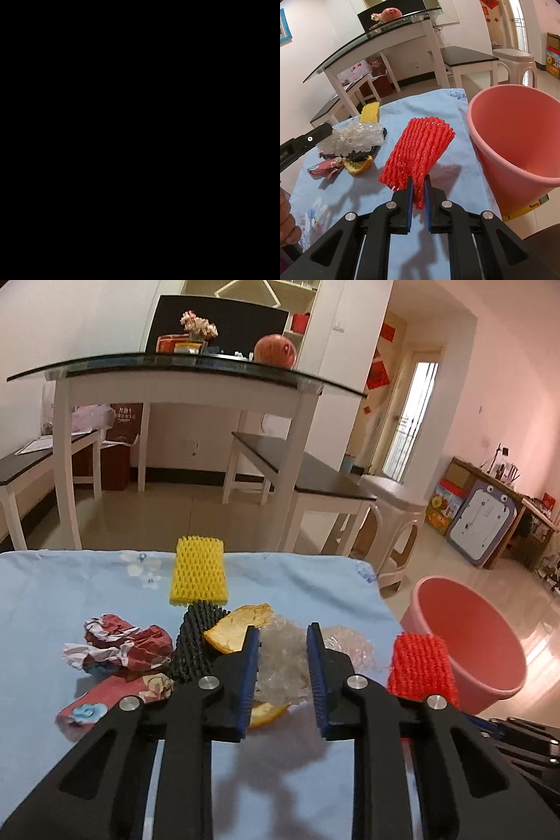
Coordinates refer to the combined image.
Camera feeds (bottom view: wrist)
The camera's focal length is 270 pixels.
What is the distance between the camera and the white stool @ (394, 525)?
Maybe 0.955 metres.
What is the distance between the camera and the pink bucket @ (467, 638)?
Maybe 0.363 metres.
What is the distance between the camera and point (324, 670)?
Maybe 0.086 metres.
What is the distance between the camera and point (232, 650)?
Maybe 0.195 metres.
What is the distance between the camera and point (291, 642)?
Maybe 0.119 metres.
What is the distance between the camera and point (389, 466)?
Maybe 3.039 metres.
